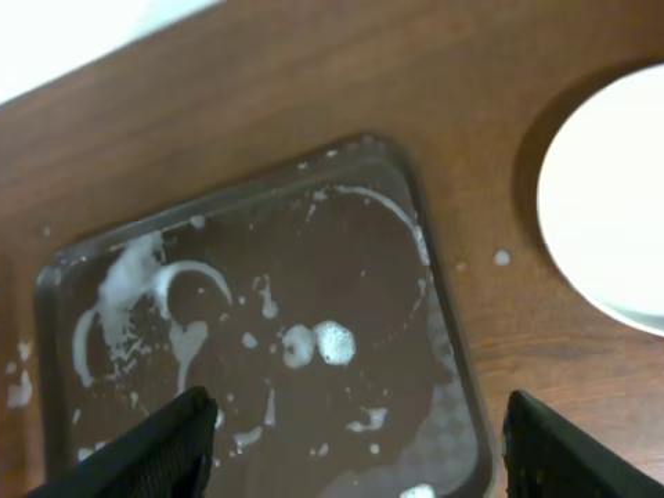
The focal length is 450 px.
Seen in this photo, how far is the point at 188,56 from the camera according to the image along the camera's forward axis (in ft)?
1.575

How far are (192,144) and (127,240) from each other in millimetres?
116

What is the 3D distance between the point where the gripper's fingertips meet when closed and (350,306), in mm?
273

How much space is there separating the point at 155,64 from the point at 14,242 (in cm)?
25.7

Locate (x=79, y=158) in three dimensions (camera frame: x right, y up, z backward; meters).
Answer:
(-0.279, 0.101, -0.509)

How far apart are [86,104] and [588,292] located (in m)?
0.541

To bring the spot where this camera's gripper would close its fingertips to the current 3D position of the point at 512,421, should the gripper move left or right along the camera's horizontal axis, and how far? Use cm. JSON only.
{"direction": "right", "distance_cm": 3.1}

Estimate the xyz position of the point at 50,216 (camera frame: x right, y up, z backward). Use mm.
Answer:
(-310, 36, -509)

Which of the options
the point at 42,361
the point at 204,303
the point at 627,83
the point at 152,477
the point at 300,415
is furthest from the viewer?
the point at 42,361

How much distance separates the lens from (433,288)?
0.346 meters

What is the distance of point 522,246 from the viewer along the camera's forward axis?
1.089ft

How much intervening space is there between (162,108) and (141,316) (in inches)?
8.50

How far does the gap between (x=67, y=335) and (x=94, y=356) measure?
0.044 metres

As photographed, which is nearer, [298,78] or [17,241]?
[298,78]

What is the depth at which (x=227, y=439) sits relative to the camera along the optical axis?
388mm

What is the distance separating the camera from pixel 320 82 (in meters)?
0.419

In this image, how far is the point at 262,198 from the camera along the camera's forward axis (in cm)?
41.4

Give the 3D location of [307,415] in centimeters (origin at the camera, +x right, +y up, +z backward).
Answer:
(-1.9, -13.5, -36.5)

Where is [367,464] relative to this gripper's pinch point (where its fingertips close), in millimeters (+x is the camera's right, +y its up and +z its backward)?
(22, -130, -248)

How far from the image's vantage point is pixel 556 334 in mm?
314

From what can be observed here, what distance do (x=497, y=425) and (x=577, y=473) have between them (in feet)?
0.935

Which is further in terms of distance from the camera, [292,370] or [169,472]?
[292,370]

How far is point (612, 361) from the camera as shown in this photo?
0.980 feet

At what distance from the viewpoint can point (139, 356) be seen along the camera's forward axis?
0.433 metres

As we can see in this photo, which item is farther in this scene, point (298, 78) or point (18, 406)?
point (18, 406)

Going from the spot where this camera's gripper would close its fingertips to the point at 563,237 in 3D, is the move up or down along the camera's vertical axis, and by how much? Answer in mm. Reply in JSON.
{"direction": "up", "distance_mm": 43}

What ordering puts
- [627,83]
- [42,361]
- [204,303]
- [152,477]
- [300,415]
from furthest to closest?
[42,361] → [204,303] → [300,415] → [627,83] → [152,477]
